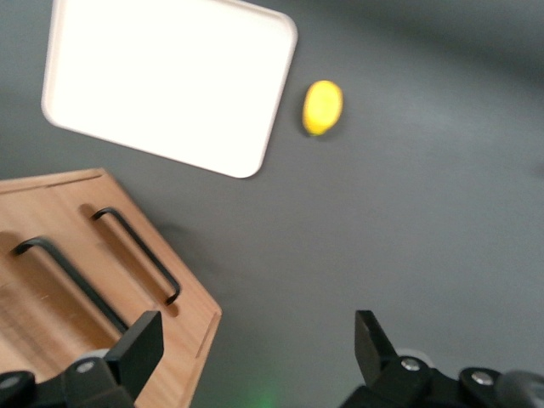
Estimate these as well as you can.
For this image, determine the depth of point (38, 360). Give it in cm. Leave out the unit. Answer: 28.1
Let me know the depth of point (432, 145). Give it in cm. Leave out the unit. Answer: 55.3
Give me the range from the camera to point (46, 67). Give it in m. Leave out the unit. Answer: 0.544
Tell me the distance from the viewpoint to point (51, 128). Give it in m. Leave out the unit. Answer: 0.565
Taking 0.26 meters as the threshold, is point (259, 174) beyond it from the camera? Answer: Yes
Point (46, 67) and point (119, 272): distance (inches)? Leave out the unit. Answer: 15.0
